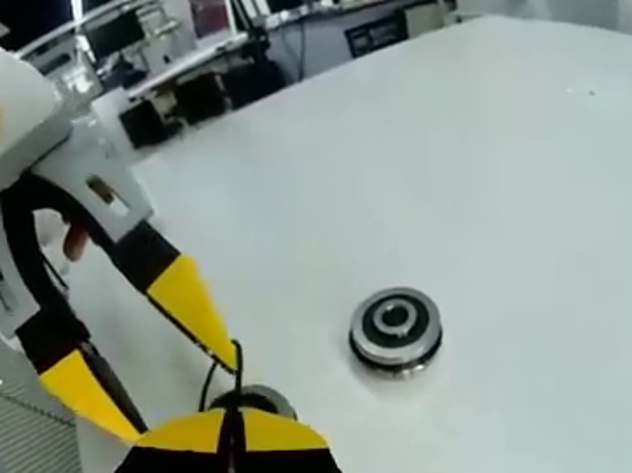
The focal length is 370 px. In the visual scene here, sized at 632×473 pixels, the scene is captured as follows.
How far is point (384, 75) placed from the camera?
55.0 cm

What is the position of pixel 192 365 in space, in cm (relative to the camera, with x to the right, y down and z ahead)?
(-6.6, 7.4, 19.0)

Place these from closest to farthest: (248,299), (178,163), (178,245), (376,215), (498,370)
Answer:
(498,370), (248,299), (376,215), (178,245), (178,163)

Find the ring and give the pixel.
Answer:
[269, 400]

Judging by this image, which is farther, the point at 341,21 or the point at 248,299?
the point at 341,21

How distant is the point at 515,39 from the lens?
2.005ft

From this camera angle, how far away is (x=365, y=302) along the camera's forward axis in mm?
179

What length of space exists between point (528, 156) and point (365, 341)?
8.99 inches

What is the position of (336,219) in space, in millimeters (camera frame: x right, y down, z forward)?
(15, -13, 272)

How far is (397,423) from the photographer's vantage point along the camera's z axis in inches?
5.62

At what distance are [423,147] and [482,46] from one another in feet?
1.48

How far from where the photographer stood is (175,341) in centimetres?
20.9

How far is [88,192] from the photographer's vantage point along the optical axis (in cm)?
12.9

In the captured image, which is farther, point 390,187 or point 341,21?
point 341,21

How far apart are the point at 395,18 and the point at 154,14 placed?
3.54m

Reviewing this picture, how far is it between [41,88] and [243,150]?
0.33 meters

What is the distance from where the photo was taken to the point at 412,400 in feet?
0.49

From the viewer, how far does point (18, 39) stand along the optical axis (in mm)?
3058
